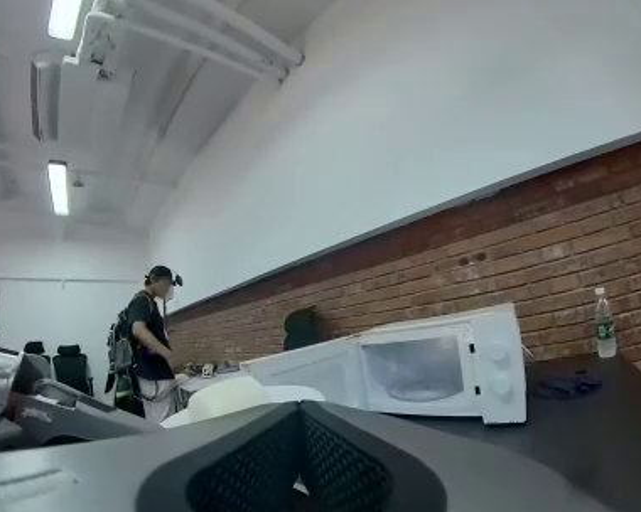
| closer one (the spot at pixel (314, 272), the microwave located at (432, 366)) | The microwave located at (432, 366) |
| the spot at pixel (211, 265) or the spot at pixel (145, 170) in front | The spot at pixel (211, 265) |
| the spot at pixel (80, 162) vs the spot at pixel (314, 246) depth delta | 0.77 m |
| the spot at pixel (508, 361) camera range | 0.45 m |
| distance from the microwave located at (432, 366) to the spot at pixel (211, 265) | 2.12 m |
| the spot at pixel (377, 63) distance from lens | 1.19 m |
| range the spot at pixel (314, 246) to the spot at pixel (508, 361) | 1.08 m |
